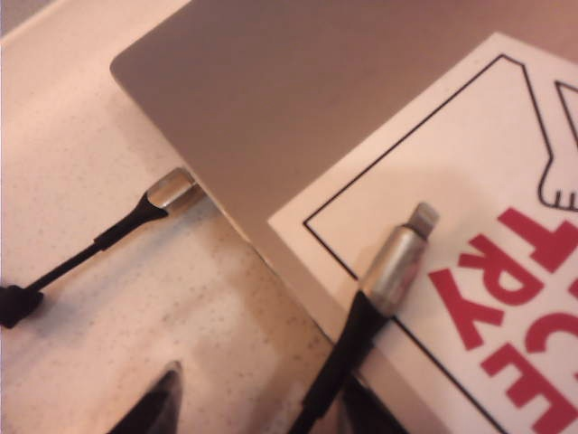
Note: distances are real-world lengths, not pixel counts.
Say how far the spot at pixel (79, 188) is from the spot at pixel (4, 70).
About 15.3 centimeters
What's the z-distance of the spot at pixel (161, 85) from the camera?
About 16.9 centimeters
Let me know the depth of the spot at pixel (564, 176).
About 9.7 centimeters
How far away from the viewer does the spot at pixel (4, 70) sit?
About 27.1 centimeters
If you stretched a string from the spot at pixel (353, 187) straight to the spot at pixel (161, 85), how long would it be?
About 10.1 centimeters
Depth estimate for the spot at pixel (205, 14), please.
About 18.6 centimeters
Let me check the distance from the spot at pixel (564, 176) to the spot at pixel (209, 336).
About 10.6 centimeters
